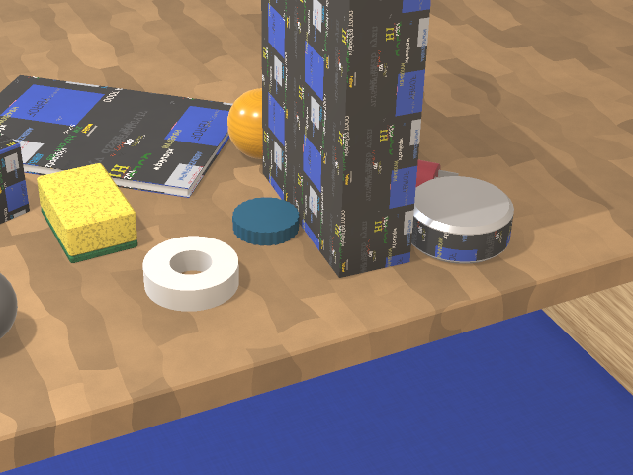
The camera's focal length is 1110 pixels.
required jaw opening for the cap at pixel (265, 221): 0.053 m
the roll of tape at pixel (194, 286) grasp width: 0.070 m
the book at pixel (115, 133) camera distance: 1.023 m
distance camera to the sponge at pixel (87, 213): 0.861 m
